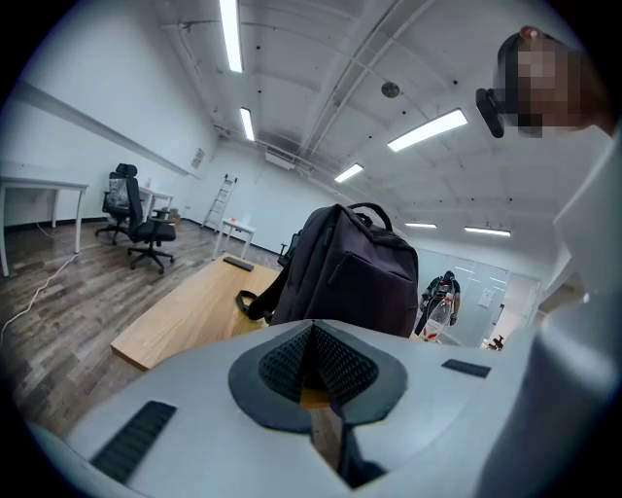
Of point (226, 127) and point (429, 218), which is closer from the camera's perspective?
point (226, 127)

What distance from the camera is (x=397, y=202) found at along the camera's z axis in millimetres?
5223

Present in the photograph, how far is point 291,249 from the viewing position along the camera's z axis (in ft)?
9.831

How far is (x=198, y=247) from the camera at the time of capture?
265.1cm

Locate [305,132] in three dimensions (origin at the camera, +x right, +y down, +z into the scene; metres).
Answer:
(-0.157, -2.980, 3.183)

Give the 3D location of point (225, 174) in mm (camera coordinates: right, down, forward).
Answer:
(-2799, -2441, 4108)

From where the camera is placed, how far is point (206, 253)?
101.76 inches

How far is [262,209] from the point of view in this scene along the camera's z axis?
4615mm

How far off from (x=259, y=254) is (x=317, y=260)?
4193 mm

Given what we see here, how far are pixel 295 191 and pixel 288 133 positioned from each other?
6.037ft

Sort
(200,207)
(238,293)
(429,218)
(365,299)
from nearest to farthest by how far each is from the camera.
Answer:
1. (365,299)
2. (238,293)
3. (200,207)
4. (429,218)

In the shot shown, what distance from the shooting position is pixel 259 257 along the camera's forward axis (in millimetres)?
3866

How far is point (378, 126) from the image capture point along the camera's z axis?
235.3 centimetres

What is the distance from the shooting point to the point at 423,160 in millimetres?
2665

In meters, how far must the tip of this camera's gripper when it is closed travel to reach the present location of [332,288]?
0.111

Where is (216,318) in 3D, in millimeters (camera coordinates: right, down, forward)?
(-258, 187, 336)

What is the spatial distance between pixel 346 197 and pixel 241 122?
3.917m

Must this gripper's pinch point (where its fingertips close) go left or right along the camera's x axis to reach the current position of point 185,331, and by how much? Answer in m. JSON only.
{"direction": "left", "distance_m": 0.290}

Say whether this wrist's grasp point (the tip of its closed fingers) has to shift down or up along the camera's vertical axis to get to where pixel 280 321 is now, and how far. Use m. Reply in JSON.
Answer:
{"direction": "down", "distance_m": 0.084}

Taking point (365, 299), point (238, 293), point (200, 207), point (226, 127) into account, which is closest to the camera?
point (365, 299)

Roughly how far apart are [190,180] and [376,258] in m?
5.312

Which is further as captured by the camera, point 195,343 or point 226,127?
point 226,127

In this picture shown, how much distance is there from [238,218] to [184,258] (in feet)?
9.009

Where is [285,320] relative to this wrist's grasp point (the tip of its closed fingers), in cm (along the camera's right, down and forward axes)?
(-5.6, 7.5, 13.9)

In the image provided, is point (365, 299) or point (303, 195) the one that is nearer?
point (365, 299)

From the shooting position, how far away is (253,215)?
4.557 meters

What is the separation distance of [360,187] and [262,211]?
11.319 feet
